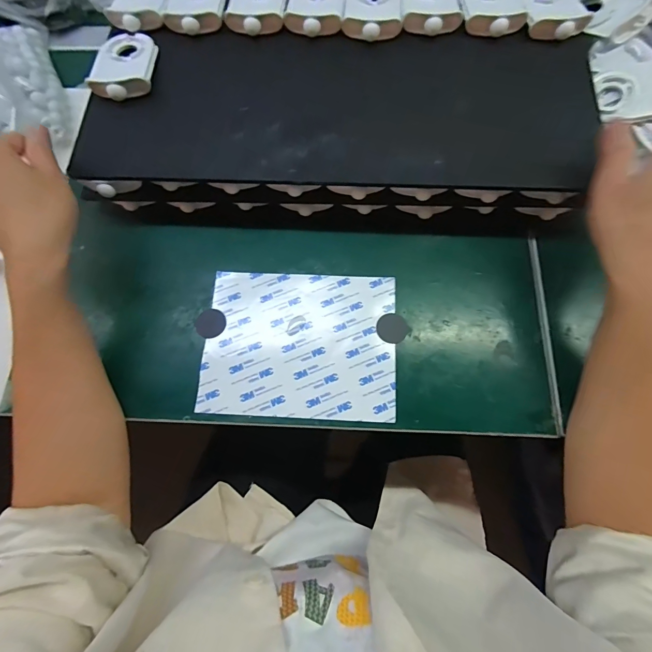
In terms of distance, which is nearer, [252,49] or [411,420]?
[411,420]

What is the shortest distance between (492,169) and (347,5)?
0.233 meters

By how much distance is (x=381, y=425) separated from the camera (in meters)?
0.313

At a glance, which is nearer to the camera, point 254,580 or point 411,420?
point 254,580

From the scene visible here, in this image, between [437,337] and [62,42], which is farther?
[62,42]

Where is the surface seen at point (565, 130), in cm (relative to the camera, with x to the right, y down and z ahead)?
(23.0, -18.8, 34.7)

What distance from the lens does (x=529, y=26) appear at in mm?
362

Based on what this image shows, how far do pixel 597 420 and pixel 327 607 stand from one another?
0.796ft

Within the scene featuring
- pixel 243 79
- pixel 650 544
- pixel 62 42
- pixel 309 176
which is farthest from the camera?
pixel 62 42

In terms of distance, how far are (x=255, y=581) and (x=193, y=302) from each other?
23.9cm

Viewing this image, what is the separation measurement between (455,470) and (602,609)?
0.312 meters

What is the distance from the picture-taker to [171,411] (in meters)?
0.320

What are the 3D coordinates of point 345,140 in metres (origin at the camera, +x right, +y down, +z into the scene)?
(0.019, -0.173, 0.337)

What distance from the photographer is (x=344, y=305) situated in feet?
1.139

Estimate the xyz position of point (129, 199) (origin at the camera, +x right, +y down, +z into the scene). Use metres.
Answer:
(-0.200, -0.128, 0.367)

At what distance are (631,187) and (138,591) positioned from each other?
0.460 meters

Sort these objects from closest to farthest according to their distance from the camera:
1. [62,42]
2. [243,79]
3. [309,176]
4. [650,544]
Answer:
1. [650,544]
2. [309,176]
3. [243,79]
4. [62,42]

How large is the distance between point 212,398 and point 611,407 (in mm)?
319

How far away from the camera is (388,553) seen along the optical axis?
323mm

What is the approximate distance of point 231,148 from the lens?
0.335 meters

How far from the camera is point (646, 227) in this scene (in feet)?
0.849

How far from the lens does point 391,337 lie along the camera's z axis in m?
0.335

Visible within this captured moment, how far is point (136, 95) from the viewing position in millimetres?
355
